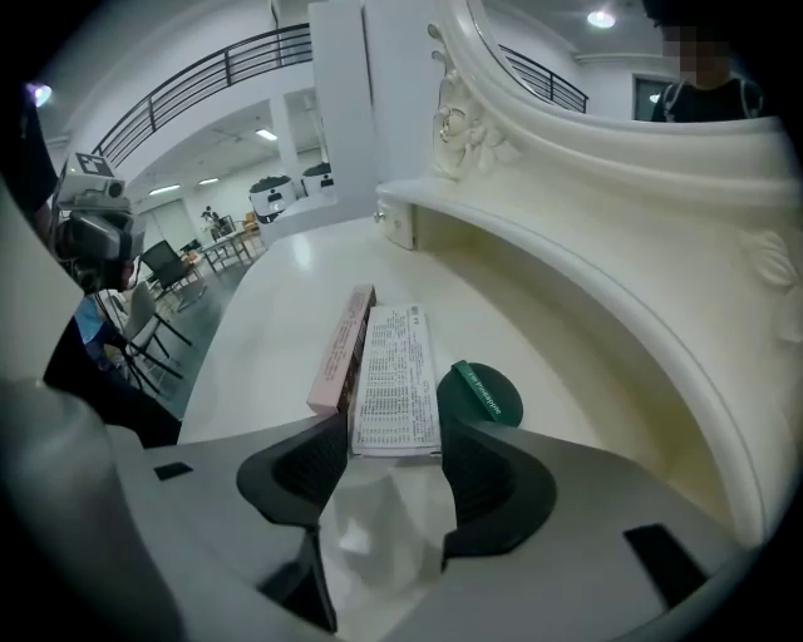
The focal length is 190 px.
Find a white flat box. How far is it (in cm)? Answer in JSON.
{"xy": [397, 378], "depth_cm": 12.1}
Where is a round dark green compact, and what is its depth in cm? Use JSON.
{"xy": [479, 395], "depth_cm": 10.6}
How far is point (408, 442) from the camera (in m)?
0.093
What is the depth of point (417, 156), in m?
0.439
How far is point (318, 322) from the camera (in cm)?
18.7
